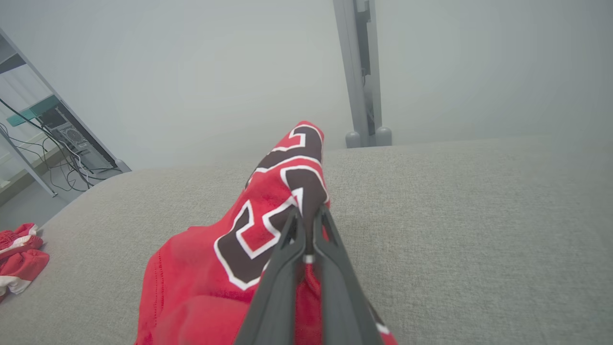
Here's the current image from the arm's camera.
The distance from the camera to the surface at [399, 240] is 197 millimetres.
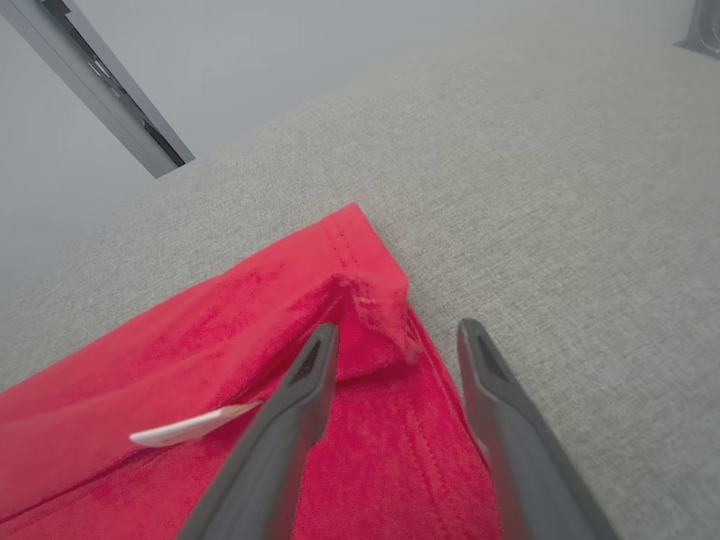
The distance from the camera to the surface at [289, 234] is 193 millimetres.
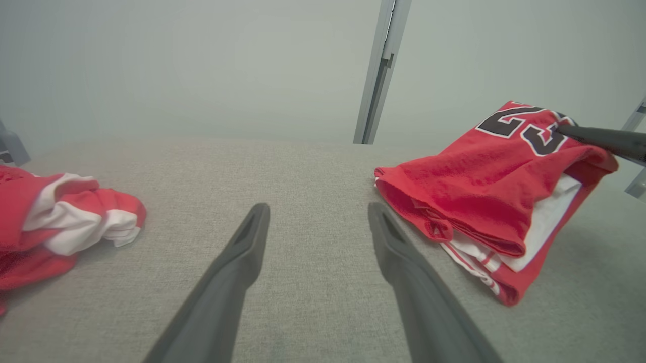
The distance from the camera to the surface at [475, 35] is 630 millimetres.
